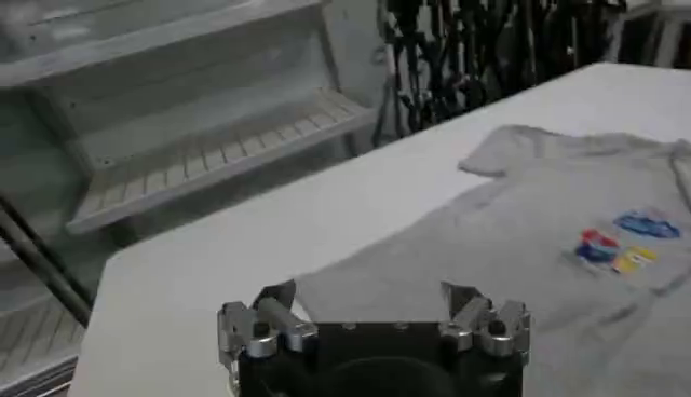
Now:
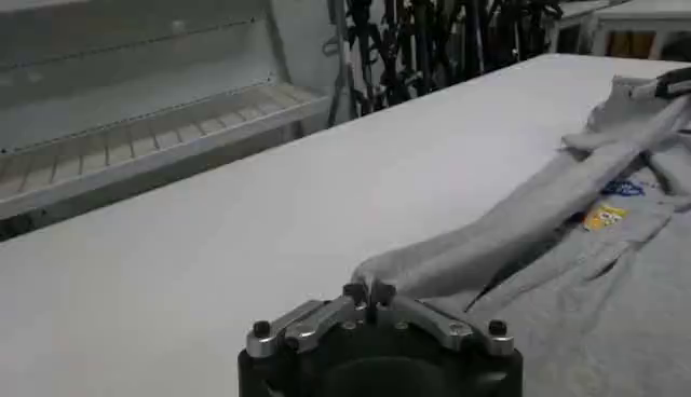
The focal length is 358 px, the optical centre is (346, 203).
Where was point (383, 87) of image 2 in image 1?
[430, 93]
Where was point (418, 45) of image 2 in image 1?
[466, 49]
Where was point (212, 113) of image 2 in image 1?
[271, 126]
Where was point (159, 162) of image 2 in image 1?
[227, 173]
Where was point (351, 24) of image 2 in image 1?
[399, 34]
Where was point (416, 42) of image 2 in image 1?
[464, 46]
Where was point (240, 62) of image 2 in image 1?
[295, 75]
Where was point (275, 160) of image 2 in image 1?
[326, 182]
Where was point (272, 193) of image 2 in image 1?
[323, 216]
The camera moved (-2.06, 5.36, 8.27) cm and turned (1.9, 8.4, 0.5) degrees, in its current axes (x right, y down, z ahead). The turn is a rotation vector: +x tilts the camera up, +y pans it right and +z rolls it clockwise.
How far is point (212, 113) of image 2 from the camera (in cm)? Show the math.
Match in image 1: (271, 126)
Lens distortion: small
Without the rotation = (271, 126) rotated by (-1.9, -8.4, -0.5) degrees = (214, 136)
Parallax in y = 136 - 113 = 23 px
Pixels from centre = 136 - 203 = -67 px
Depth = (focal length * move down - pixels from centre * move ahead) / parallax = (358 * 5.36 - (-67) * 8.27) / 23 = (1918.88 - (-554.09)) / 23 = 2472.97 / 23 = 107.5 cm
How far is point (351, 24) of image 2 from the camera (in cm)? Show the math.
Match in image 1: (399, 34)
Lens distortion: small
Without the rotation = (399, 34) rotated by (-1.9, -8.4, -0.5) degrees = (344, 50)
Parallax in y = 50 - 24 = 26 px
Pixels from centre = 50 - 203 = -153 px
Depth = (focal length * move down - pixels from centre * move ahead) / parallax = (358 * 5.36 - (-153) * 8.27) / 26 = (1918.88 - (-1265.31)) / 26 = 3184.19 / 26 = 122.5 cm
